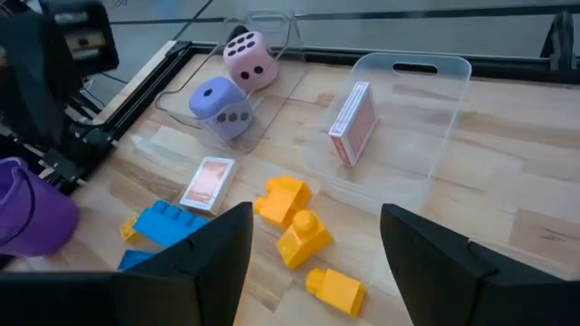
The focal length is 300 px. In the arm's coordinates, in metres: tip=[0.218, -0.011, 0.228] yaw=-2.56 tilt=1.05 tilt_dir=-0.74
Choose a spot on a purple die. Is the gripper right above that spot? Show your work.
Purple die: pixel (220, 107)
Spot straight below the gripper: (396, 318)
Error right in the image ≈ -0.201 m
Error up in the image ≈ 0.302 m
Image right, in the arm's axes = (cos(yaw), sin(yaw)) = (cos(-2.56), sin(-2.56)) = (-0.836, -0.549)
Image up, in the arm's axes = (-sin(yaw), cos(yaw)) = (0.549, -0.836)
Move = error right * image right + error up * image up = -0.201 * (-0.836, -0.549) + 0.302 * (0.549, -0.836) = (0.334, -0.142) m
Target = tip + move = (0.218, -0.011) + (0.334, -0.142) = (0.552, -0.153) m
Length of the move = sqrt(0.334^2 + (-0.142)^2) = 0.363 m
Lined up (within 0.02 m)? 0.363 >= 0.02, so no
